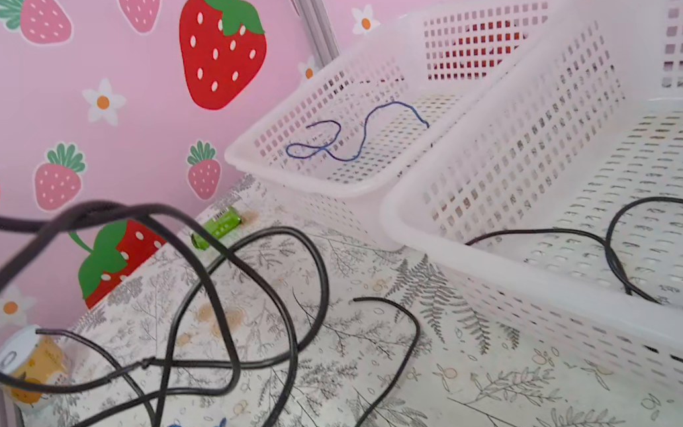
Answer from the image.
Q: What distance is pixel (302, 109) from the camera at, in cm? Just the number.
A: 59.5
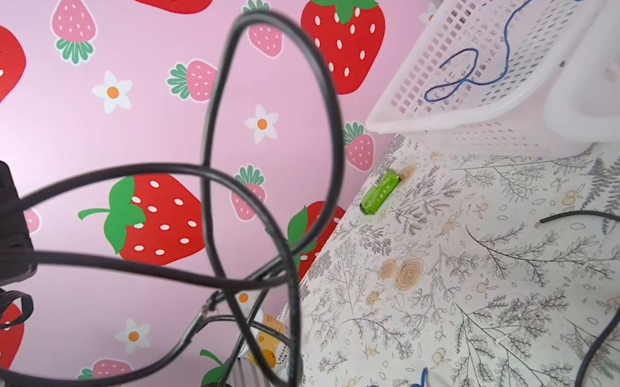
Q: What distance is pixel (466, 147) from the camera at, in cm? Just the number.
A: 41.3
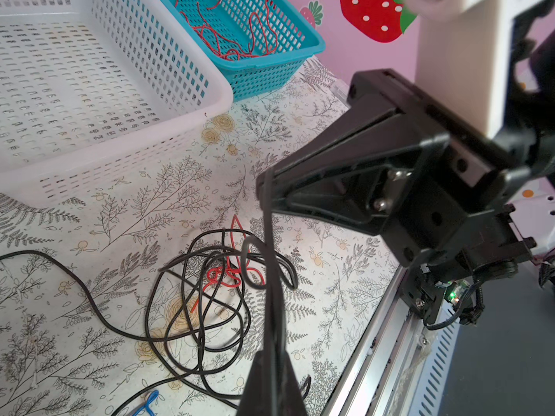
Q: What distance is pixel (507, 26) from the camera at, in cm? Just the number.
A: 9.2
